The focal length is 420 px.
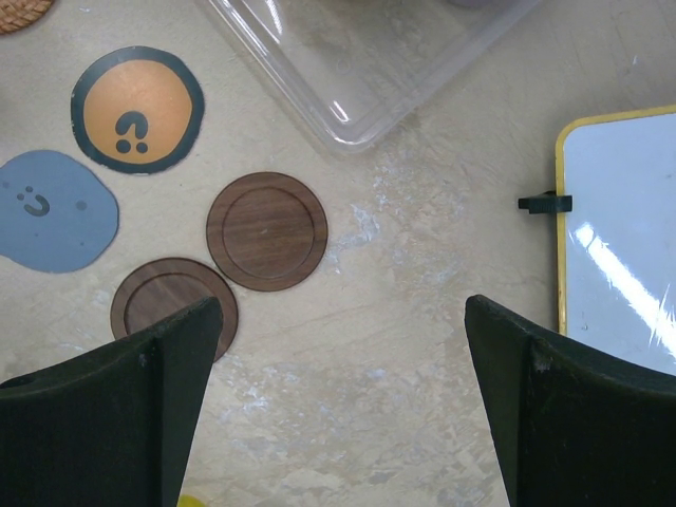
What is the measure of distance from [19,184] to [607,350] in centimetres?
46.2

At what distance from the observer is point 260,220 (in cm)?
31.1

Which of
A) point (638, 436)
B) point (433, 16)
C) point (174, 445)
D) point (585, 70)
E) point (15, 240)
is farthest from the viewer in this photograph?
point (585, 70)

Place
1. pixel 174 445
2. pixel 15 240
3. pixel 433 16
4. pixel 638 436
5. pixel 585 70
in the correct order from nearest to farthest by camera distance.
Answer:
pixel 638 436
pixel 174 445
pixel 15 240
pixel 433 16
pixel 585 70

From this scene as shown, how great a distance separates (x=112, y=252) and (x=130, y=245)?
14 mm

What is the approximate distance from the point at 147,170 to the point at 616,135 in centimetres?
34.7

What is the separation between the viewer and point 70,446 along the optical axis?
6.9 centimetres

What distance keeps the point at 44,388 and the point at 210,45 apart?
11.25 inches

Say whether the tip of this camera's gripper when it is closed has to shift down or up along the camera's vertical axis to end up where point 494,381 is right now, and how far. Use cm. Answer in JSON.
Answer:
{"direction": "down", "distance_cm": 2.0}

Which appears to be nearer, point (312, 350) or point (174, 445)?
point (174, 445)

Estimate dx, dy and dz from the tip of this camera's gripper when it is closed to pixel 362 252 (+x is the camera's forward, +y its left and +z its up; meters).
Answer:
(0.185, -0.015, 0.021)

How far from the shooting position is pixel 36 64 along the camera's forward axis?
273 mm

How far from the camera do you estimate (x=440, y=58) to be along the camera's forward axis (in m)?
0.33

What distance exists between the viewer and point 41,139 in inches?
11.02

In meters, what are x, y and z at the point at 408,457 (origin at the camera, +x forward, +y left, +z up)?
(0.367, -0.056, -0.177)

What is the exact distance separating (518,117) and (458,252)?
12.3 cm

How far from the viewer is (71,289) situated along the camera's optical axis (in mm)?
296

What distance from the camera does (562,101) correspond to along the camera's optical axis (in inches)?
13.81

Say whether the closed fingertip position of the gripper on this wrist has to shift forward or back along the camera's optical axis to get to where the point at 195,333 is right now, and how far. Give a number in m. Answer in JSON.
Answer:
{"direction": "back", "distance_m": 0.023}

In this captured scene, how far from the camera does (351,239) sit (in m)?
0.33

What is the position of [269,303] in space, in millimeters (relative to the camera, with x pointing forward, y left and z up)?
(325, 59, -35)

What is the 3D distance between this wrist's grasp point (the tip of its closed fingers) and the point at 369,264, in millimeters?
188

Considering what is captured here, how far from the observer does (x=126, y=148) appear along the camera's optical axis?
0.29 metres

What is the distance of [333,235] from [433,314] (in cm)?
11.0

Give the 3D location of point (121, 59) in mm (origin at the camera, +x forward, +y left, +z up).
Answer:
(282, 154, 137)

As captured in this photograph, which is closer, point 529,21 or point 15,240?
point 15,240
